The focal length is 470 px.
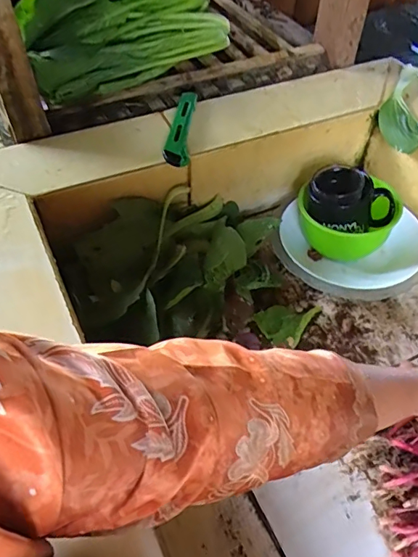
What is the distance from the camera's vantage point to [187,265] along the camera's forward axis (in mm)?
614

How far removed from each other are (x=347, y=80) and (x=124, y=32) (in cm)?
33.5

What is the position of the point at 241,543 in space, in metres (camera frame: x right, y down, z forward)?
(0.031, 0.257, 0.453)

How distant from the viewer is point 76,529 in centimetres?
23.7

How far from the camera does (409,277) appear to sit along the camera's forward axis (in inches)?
23.78

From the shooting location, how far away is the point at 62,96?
2.035ft

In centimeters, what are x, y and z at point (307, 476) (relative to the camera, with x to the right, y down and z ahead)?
(10.3, 20.8, 49.0)

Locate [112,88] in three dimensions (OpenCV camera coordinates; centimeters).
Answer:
(-13.2, -25.8, 64.6)

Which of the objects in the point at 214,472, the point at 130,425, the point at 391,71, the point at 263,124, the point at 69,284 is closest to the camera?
the point at 130,425

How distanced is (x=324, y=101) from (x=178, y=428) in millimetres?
555

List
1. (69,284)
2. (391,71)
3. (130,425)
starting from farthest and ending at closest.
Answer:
(391,71) > (69,284) > (130,425)

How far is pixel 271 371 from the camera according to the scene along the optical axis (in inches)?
12.49

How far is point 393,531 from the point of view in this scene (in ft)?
1.438

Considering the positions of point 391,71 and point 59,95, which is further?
point 391,71

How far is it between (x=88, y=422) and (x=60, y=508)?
3.7 cm

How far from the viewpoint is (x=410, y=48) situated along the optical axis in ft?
6.640

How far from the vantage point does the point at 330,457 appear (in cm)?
35.4

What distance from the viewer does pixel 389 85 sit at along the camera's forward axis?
70.2 centimetres

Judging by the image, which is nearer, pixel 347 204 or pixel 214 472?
pixel 214 472

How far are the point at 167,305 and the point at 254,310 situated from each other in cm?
11.7

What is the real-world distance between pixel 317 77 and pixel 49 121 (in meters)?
0.395

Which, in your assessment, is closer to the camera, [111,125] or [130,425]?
[130,425]

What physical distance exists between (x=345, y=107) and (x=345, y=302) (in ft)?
0.893
